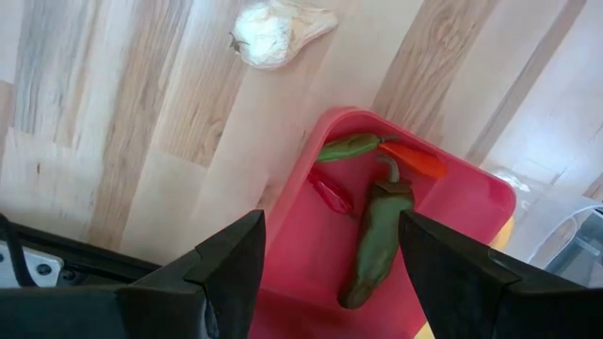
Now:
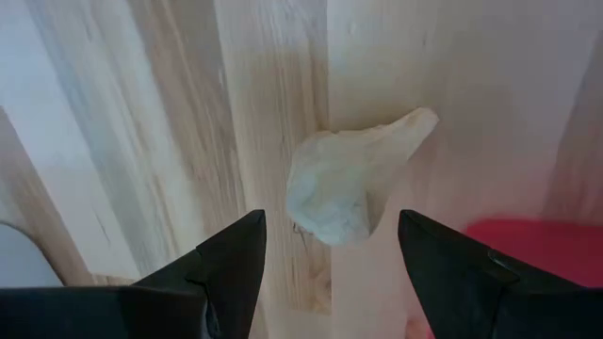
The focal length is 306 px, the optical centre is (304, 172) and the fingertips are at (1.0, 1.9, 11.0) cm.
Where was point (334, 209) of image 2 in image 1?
[273, 27]
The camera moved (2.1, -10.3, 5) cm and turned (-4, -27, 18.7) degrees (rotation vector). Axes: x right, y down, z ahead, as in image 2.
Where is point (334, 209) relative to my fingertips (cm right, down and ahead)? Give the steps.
Same point in image 1: (273, 27)
Lens distortion: small
With the camera's turn undone = (273, 27) rotated by (4, 27, -18.7) degrees = (368, -10)
Shift in y = -10 - 209 = -219 px
Pixels from centre = -10 - 172 = -182 px
Depth = (focal length · move down - pixels from centre · move ahead) / shift = (306 · (-10.3) - (-182) · 5) / (-219) = (-3151.8 - (-910)) / (-219) = -2241.8 / (-219) = 10.2 cm
Right of the camera = (x - centre x) · depth / focal length = (334 - 304) · 10.2 / 306 = 1.0 cm
Down from the camera = (y - centre y) · depth / focal length = (209 - 172) · 10.2 / 306 = 1.2 cm
From the fingertips = (right, down, depth) - fingertips = (1.0, 1.2, 10.2) - (1.0, 1.9, 11.0) = (0.0, -0.7, -0.8) cm
Would closing now pinch that exact spot? yes
